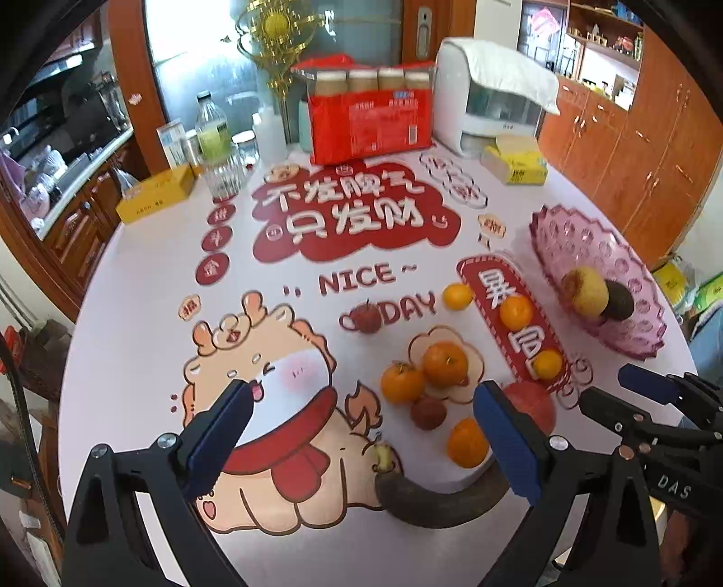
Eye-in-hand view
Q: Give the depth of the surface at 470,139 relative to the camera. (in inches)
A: 20.0 inches
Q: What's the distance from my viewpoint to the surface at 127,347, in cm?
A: 27.7 centimetres
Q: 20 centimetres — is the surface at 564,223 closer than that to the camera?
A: nope
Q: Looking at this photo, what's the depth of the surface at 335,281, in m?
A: 0.337 metres
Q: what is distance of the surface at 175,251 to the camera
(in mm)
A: 377 millimetres
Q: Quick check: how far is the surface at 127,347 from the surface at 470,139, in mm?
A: 748 millimetres
